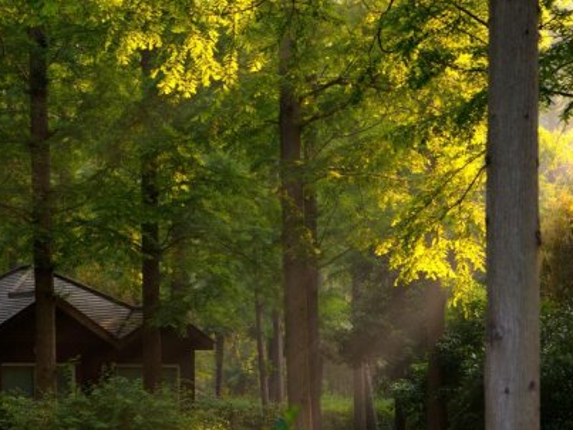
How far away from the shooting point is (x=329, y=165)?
15.8 m

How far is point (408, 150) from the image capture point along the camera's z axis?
14255 millimetres

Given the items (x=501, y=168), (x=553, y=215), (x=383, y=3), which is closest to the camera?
(x=501, y=168)

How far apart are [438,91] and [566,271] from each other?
11393 mm

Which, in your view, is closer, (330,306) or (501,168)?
(501,168)

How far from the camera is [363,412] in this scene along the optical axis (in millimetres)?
44355

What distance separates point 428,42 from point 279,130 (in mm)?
5855

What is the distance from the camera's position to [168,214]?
18.7 m

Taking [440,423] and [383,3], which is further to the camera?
[440,423]

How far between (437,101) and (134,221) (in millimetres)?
6512

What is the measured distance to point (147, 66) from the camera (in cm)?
2014

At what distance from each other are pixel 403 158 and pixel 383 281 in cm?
2064

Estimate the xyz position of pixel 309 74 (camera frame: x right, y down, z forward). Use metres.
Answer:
(0.38, -2.34, 15.63)

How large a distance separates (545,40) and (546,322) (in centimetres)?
925

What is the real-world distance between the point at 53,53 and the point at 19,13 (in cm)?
576

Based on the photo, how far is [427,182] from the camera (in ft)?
46.8

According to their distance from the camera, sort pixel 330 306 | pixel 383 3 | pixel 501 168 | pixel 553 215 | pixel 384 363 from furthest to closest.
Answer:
pixel 384 363
pixel 330 306
pixel 553 215
pixel 383 3
pixel 501 168

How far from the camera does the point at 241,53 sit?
18339 millimetres

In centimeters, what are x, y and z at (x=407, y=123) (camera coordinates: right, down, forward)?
(170, -129, 1322)

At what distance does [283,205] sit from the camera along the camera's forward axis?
53.1 ft

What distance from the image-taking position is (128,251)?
60.8 feet

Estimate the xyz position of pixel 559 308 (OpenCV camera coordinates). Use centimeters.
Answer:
(636, 217, 2188)

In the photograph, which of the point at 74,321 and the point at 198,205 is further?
the point at 74,321
